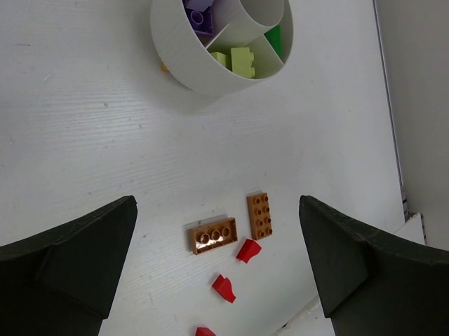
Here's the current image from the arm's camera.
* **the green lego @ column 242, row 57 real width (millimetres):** 21
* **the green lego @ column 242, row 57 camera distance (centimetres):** 28.1
